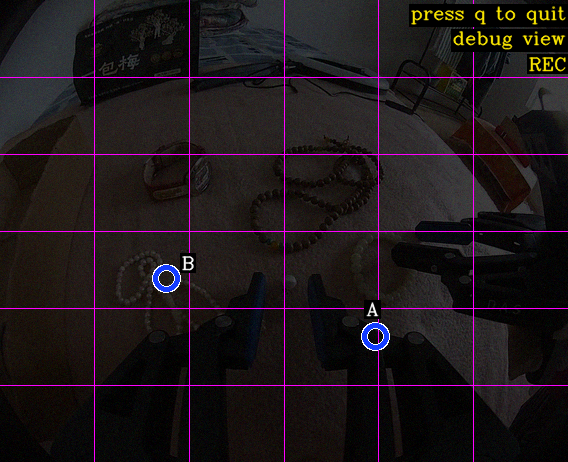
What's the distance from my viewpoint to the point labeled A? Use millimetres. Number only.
66
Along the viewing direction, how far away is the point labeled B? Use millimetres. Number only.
121
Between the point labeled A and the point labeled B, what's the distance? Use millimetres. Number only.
121
